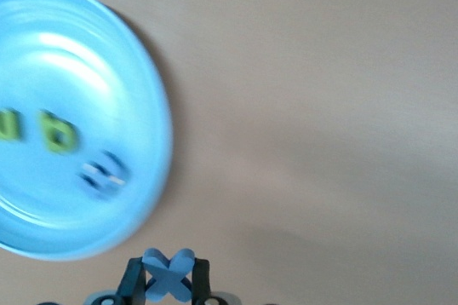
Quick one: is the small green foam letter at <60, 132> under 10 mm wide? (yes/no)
no

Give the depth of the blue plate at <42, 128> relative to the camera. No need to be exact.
244 mm

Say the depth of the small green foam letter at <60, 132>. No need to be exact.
245 mm

